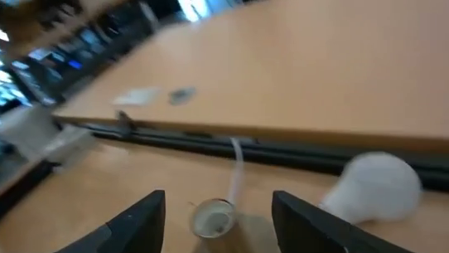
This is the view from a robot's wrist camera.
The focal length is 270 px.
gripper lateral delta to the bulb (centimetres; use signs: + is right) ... 15.1
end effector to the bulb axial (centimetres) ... 11.3
